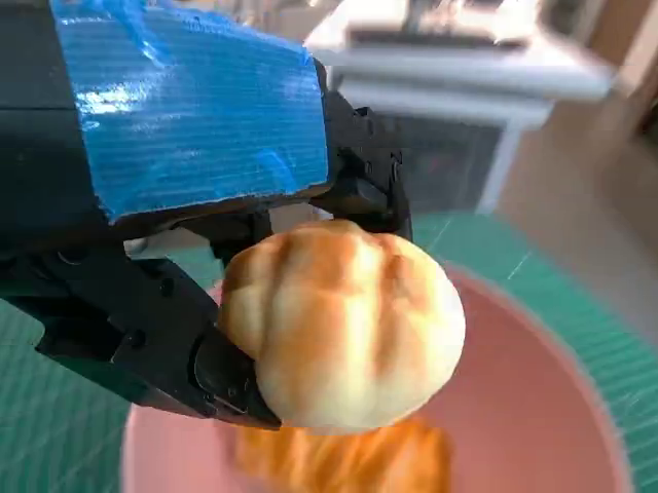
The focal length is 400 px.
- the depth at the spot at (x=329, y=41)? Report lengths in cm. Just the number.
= 91.8
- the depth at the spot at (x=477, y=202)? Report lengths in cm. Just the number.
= 119.4
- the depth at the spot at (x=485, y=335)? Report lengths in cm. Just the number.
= 22.6
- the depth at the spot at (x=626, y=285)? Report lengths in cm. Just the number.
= 144.6
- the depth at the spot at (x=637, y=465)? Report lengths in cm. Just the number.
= 24.7
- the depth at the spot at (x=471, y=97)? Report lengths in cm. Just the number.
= 94.6
